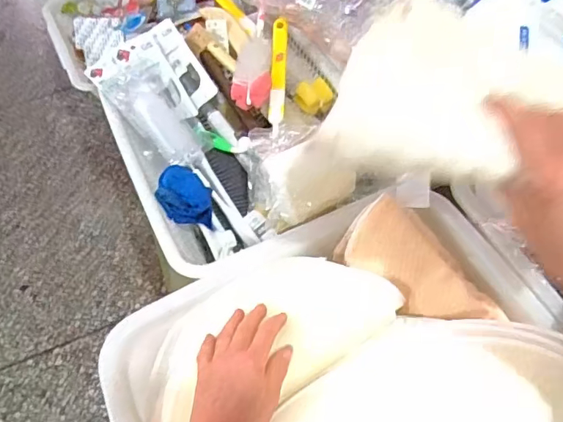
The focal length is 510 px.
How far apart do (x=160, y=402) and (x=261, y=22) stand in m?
0.605

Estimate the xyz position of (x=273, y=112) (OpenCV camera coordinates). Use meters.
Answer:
(-0.011, -0.147, 0.763)

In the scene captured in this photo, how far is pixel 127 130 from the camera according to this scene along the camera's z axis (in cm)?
77.3

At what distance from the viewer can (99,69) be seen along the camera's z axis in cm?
84.0

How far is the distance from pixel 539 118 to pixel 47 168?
1.461 metres

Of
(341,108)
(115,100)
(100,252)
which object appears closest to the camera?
(341,108)

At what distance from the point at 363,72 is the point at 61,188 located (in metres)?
1.267

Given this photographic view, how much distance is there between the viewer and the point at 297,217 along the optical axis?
63.7 centimetres

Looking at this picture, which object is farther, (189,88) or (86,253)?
(86,253)

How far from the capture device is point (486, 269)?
1.956ft

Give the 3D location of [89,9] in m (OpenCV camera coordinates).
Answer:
(-0.385, -0.404, 1.028)

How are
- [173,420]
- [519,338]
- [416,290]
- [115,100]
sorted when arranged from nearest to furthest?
[519,338]
[173,420]
[416,290]
[115,100]

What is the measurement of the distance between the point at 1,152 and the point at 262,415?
142.7 cm

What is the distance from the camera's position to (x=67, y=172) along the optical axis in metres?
1.487

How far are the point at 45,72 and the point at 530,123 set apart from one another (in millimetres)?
1792

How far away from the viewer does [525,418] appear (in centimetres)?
42.3

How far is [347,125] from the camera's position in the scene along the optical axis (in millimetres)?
369

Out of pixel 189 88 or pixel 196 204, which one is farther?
pixel 189 88

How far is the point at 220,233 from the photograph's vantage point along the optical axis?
0.737m

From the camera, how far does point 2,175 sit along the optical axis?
150.2cm

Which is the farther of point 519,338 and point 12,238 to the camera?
point 12,238

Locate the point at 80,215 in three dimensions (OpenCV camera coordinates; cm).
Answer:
(-54.7, 1.3, 139.1)

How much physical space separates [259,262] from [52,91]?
4.575 ft
